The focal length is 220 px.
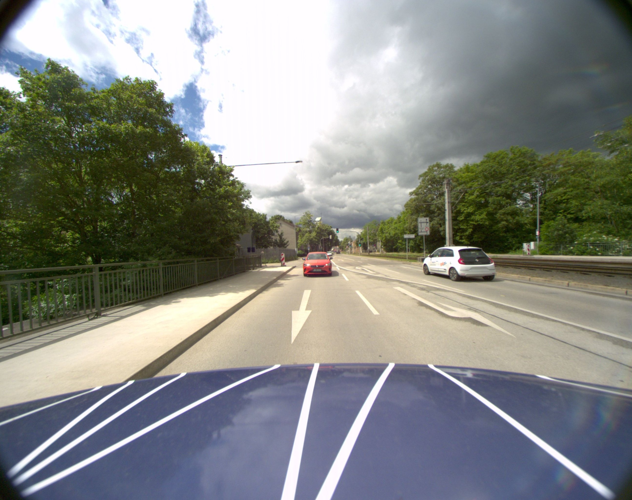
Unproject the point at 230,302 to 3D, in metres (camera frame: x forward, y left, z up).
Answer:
(6.84, 2.69, -1.53)

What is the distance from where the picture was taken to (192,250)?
10.4 metres

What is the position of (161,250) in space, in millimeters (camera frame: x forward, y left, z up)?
(9862, 6935, 81)

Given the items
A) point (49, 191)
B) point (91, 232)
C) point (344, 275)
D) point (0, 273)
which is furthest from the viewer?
point (344, 275)

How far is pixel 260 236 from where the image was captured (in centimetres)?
5993

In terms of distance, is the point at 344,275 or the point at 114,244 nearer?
the point at 114,244

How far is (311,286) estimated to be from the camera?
33.9ft

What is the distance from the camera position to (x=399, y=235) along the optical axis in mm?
65988

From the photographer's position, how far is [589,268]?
11251mm

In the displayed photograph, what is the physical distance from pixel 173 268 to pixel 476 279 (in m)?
10.9

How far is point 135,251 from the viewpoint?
8.11 m

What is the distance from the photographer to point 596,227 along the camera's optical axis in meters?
20.4

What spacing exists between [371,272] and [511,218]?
31175 millimetres

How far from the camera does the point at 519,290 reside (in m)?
8.10

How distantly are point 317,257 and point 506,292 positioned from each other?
9871mm

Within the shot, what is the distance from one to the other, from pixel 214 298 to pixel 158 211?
5743 mm

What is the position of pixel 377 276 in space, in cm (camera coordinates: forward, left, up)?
(1296, -353, -143)

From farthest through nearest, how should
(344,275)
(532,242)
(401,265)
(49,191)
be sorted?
(532,242)
(401,265)
(344,275)
(49,191)

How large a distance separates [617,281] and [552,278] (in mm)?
2204

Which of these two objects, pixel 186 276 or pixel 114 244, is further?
pixel 114 244

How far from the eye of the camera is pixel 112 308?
6.53 metres

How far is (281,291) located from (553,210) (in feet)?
153

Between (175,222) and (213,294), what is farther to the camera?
(175,222)
